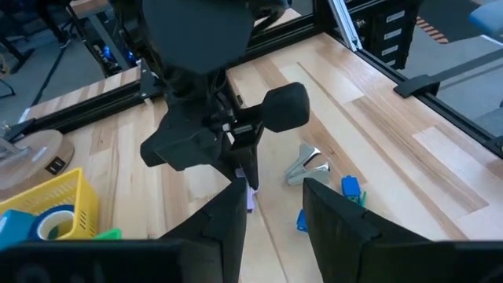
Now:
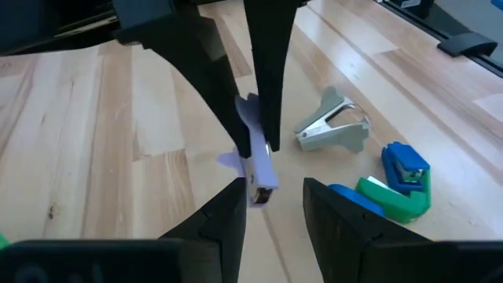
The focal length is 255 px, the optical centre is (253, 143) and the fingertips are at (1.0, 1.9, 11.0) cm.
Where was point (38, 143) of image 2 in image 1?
[131, 195]
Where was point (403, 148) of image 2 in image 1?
[350, 180]
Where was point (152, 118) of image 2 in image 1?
[196, 173]
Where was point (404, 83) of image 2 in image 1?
[364, 126]
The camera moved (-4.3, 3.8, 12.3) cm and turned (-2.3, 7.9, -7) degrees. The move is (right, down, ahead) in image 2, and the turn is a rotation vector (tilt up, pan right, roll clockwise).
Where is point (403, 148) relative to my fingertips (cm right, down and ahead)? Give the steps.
In image 1: (350, 180)
Lens distortion: small
With the camera's turn undone = (350, 180) rotated by (2.3, -7.9, 7) degrees = (307, 177)
Shift in x = 307 - 403 = -96 px
Pixels from centre = 307 - 253 = 54 px
Depth = (focal length · move right - pixels from centre · move ahead) / shift = (255 · (-4.3) - 54 · 12.3) / (-96) = (-1096.5 - 664.2) / (-96) = -1760.7 / (-96) = 18.3 cm
Right of the camera = (x - centre x) · depth / focal length = (403 - 253) · 18.3 / 255 = 10.8 cm
Down from the camera = (y - centre y) · depth / focal length = (148 - 143) · 18.3 / 255 = 0.4 cm
Offset = (right, down, depth) - fingertips = (10.8, 0.4, 18.3) - (1.0, 1.9, 11.0) = (9.8, -1.5, 7.3) cm
Would closing now pinch that exact spot? no
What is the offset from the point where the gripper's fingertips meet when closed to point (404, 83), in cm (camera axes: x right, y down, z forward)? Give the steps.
In image 1: (364, 126)
Lens distortion: small
With the camera's turn undone = (364, 126) rotated by (2.3, -7.9, 7) degrees = (326, 128)
Shift in x = 326 - 404 = -78 px
Pixels from centre = 326 - 253 = 73 px
Depth = (focal length · move right - pixels from centre · move ahead) / shift = (255 · (-4.3) - 73 · 12.3) / (-78) = (-1096.5 - 897.9) / (-78) = -1994.4 / (-78) = 25.6 cm
Right of the camera ≈ 15.3 cm
Down from the camera ≈ -6.1 cm
Offset = (right, down, depth) - fingertips = (15.3, -6.1, 25.6) - (1.0, 1.9, 11.0) = (14.3, -8.0, 14.6) cm
Would closing now pinch that exact spot? no
